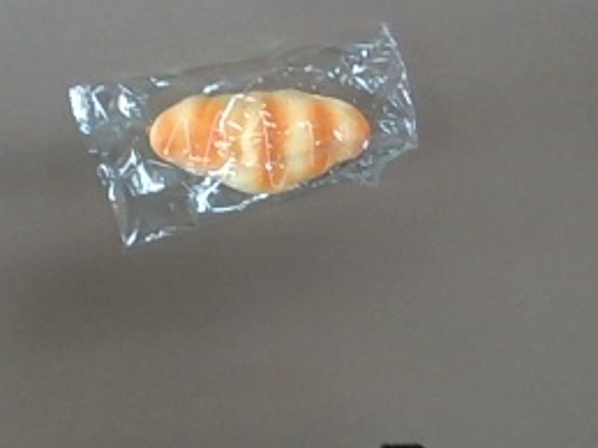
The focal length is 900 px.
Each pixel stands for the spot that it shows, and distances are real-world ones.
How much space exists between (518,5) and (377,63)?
95 mm

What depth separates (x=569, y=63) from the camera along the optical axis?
0.590 m

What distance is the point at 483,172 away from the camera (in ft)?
1.980

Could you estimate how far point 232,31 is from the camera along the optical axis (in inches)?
21.56

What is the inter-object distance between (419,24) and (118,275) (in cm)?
25.2

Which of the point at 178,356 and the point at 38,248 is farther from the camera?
the point at 178,356

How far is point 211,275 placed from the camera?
59.6cm

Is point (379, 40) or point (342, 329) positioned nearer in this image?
point (379, 40)

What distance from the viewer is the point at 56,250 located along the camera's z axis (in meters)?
0.575

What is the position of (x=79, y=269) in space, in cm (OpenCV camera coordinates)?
(-14.4, 2.9, 58.1)

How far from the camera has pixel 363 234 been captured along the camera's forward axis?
23.76 inches

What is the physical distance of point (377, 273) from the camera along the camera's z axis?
0.614 metres

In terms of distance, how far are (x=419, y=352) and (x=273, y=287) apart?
0.363 ft

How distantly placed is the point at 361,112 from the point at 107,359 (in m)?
0.235

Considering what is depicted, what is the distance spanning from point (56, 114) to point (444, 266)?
0.274 m

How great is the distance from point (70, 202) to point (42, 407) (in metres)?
0.147

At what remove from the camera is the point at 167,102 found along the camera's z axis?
0.550 metres

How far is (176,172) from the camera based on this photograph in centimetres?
56.2

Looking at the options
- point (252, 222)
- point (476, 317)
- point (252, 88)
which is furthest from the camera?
point (476, 317)

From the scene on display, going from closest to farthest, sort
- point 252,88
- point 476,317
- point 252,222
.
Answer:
point 252,88
point 252,222
point 476,317

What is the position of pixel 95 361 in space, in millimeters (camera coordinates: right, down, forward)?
(-137, 92, 603)

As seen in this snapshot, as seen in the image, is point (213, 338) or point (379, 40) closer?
point (379, 40)

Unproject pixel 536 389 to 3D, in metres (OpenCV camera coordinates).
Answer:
(0.160, 0.111, 0.658)
